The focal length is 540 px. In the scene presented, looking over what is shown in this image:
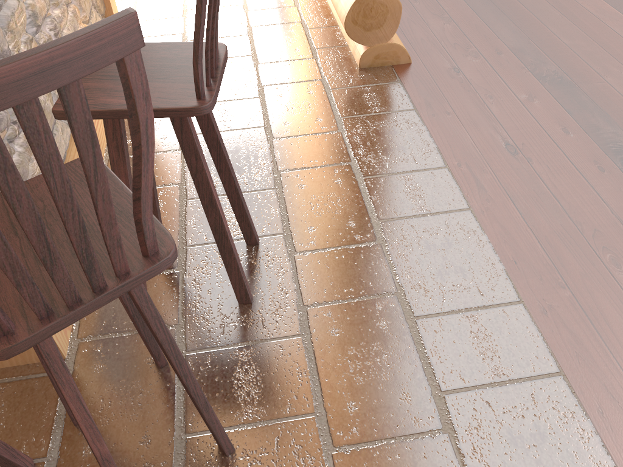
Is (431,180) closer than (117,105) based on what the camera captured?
No

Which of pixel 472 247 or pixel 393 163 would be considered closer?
pixel 472 247

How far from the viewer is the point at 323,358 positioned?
1.84 meters

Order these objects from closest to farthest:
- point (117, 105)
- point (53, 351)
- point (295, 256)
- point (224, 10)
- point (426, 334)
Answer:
1. point (53, 351)
2. point (117, 105)
3. point (426, 334)
4. point (295, 256)
5. point (224, 10)

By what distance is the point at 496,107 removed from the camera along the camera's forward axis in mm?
2913

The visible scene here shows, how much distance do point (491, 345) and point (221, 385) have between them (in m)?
0.93

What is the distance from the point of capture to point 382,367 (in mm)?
1809

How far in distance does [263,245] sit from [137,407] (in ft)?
2.62

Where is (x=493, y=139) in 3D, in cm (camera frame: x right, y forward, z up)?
(91, 271, 47)

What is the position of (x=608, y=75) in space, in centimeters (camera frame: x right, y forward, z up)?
(171, 312, 91)

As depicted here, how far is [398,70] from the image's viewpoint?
323 cm

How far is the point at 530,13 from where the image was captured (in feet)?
12.3

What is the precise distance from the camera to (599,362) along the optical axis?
1.80m

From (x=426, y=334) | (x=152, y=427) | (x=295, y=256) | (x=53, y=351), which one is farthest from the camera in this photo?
(x=295, y=256)

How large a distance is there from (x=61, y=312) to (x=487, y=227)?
1.78m

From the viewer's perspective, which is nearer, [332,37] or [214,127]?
[214,127]

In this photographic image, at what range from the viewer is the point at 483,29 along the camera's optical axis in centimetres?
359

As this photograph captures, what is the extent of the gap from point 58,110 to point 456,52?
264 centimetres

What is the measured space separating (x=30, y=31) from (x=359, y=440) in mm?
1980

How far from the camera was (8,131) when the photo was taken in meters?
1.83

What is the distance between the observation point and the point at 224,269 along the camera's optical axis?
214 centimetres

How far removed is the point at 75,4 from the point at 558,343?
2.76 m

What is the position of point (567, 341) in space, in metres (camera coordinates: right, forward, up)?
(0.88, 1.86, -0.37)
